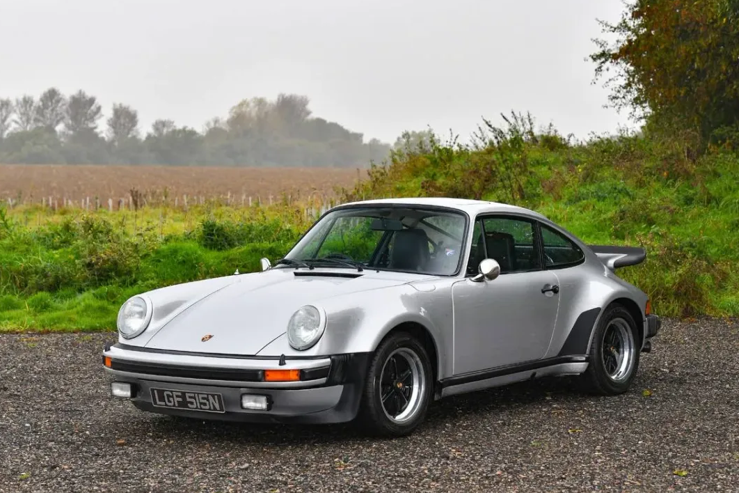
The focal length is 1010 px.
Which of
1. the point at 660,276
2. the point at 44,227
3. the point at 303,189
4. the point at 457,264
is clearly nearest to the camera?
the point at 457,264

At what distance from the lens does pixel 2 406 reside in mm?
7800

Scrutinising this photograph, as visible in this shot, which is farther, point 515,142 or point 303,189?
point 303,189

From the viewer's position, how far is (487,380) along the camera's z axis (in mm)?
7007

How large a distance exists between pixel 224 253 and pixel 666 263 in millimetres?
6774

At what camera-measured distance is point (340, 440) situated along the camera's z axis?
250 inches

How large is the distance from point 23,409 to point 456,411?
3.27m

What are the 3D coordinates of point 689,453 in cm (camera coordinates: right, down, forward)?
(193, 125, 611)

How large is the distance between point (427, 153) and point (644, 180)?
6.28 meters

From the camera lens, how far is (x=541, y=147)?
82.2 ft

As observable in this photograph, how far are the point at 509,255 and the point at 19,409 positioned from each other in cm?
388

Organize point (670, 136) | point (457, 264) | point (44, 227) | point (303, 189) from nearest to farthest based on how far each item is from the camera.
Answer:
1. point (457, 264)
2. point (44, 227)
3. point (670, 136)
4. point (303, 189)

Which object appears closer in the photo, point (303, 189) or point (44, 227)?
point (44, 227)

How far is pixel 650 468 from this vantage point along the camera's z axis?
226 inches

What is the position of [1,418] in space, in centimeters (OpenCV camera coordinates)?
(-267, 124, 732)

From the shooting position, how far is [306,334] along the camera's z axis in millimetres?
5958

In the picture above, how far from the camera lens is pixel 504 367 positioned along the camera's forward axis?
23.4 ft

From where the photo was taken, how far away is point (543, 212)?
63.6 feet

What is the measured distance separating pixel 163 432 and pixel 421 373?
5.79ft

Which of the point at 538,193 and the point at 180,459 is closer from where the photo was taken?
the point at 180,459

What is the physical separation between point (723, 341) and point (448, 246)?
5.58m

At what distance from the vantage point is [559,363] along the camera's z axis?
7624mm

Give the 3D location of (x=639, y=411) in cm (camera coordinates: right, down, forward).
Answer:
(198, 121, 745)
